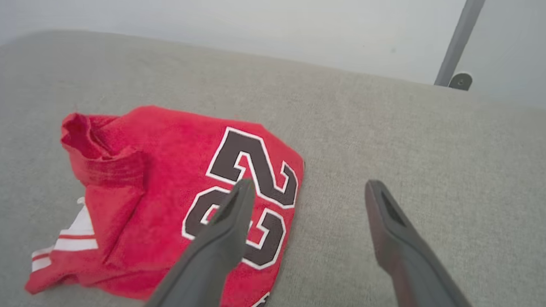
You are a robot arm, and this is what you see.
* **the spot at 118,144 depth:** 253 millimeters
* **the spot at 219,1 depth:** 608 millimeters
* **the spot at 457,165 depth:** 281 millimeters
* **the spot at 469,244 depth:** 228 millimeters
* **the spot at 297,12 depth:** 564 millimeters
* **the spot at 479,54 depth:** 545 millimeters
